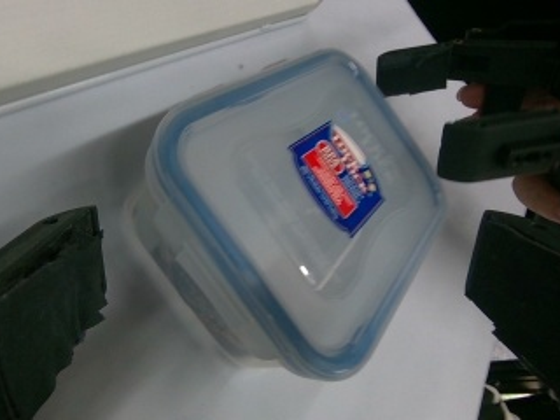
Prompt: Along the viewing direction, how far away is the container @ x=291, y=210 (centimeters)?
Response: 11.7cm

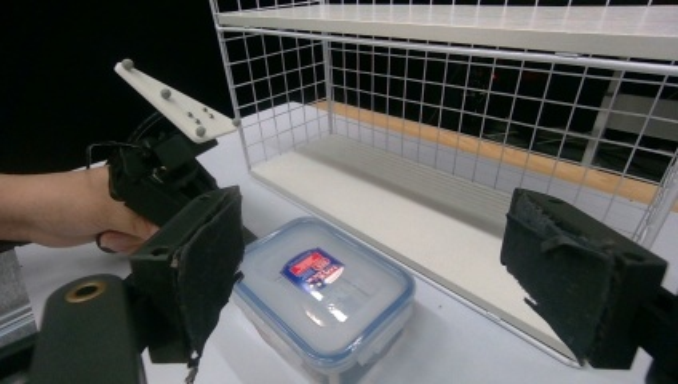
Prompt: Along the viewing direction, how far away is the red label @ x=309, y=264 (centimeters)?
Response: 24.9cm

